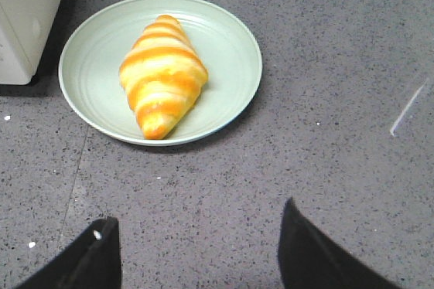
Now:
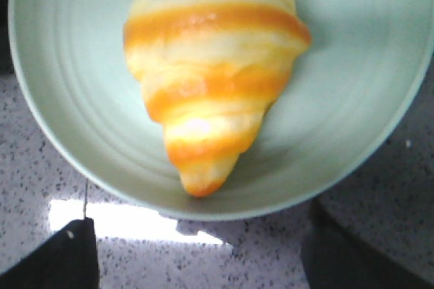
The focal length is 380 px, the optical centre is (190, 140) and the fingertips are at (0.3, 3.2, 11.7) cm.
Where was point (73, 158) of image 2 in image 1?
[88, 119]
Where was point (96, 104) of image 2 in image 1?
[96, 109]
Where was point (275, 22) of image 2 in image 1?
[191, 56]
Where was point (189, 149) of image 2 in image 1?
[149, 107]
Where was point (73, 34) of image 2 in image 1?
[89, 77]
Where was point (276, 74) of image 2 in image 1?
[192, 81]
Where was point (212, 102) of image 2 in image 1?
[162, 85]
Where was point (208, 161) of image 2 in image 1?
[158, 113]
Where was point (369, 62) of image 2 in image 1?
[236, 97]
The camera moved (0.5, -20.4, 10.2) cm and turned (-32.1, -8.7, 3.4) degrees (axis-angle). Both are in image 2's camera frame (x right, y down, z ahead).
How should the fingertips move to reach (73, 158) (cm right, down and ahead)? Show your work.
Same point in image 1: (88, 119)
Lens distortion: small
Corrected for the turn = (88, 119) rotated by (32.1, 8.7, -3.4) degrees = (126, -118)
Disparity in y = -118 - 158 = -276 px
Pixels from centre = -118 - 140 = -258 px
Depth = (focal length * move down - pixels from centre * move ahead) / disparity = (380 * (-20.4) - (-258) * 10.2) / (-276) = (-7752 - (-2631.6)) / (-276) = -5120.4 / (-276) = 18.6 cm
Right of the camera = (x - centre x) * depth / focal length = (73 - 190) * 18.6 / 380 = -5.7 cm
Down from the camera = (y - centre y) * depth / focal length = (158 - 140) * 18.6 / 380 = 0.9 cm
Offset = (right, down, depth) - fingertips = (-5.7, 0.9, 18.6) - (0.3, 3.2, 11.7) = (-6.0, -2.3, 6.9) cm
If I closed now, would that point be between the fingertips? no
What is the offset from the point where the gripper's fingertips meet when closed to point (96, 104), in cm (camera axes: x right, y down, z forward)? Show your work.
Same point in image 1: (96, 109)
Lens distortion: small
Corrected for the turn = (96, 109) rotated by (32.1, 8.7, -3.4) degrees = (133, -133)
Disparity in y = -133 - 104 = -237 px
Pixels from centre = -133 - 140 = -273 px
Depth = (focal length * move down - pixels from centre * move ahead) / disparity = (380 * (-20.4) - (-273) * 10.2) / (-237) = (-7752 - (-2784.6)) / (-237) = -4967.4 / (-237) = 21.0 cm
Right of the camera = (x - centre x) * depth / focal length = (96 - 190) * 21.0 / 380 = -5.2 cm
Down from the camera = (y - centre y) * depth / focal length = (104 - 140) * 21.0 / 380 = -2.0 cm
Offset = (right, down, depth) - fingertips = (-5.2, -2.0, 21.0) - (0.3, 3.2, 11.7) = (-5.5, -5.2, 9.3) cm
If I closed now, would that point be between the fingertips? no
